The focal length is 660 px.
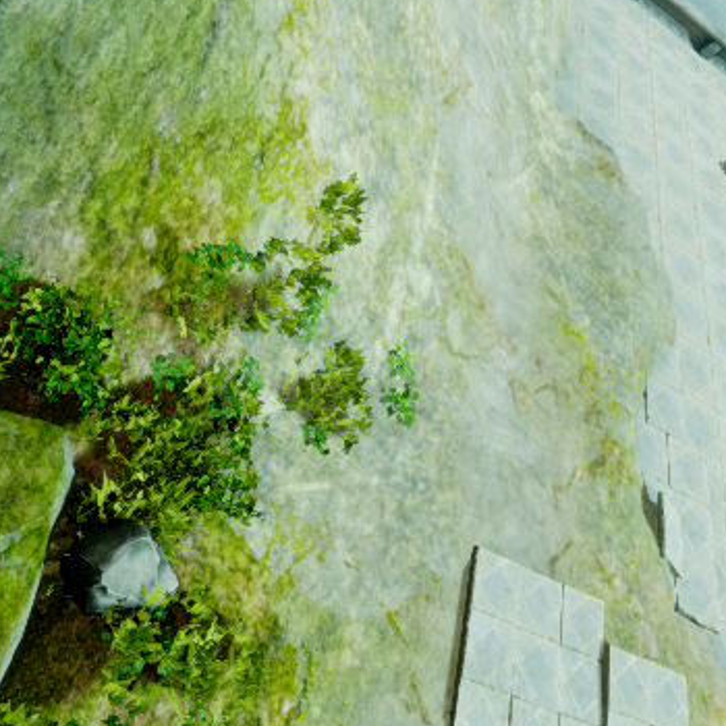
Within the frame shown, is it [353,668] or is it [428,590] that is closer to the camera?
[353,668]

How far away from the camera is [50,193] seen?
20.8ft

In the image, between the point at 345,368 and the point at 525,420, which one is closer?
the point at 345,368

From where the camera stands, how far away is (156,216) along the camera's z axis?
6.89 m

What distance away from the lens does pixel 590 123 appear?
1688 cm

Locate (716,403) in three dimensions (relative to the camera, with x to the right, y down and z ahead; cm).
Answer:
(798, 82, 1509)

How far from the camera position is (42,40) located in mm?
5552

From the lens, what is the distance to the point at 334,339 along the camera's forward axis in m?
9.14

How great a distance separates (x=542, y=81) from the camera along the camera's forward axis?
629 inches

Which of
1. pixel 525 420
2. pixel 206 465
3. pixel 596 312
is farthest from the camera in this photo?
pixel 596 312

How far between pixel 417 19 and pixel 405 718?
30.7 feet

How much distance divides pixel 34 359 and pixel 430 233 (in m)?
6.06

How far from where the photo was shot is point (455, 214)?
1107 cm

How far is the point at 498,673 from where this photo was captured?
912cm

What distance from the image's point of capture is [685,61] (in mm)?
21787

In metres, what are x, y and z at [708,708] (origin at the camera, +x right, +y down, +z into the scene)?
(5.33, 5.21, 10.99)

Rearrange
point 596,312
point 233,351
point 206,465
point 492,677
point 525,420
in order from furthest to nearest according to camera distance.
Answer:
point 596,312, point 525,420, point 492,677, point 233,351, point 206,465

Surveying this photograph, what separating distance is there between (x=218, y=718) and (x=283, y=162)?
18.3 feet

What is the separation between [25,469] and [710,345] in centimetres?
1501

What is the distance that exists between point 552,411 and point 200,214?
7093 mm

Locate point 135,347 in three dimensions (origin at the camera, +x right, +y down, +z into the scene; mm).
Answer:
(-2513, -219, 7461)

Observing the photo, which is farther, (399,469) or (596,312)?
(596,312)

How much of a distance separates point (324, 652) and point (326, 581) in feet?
2.38
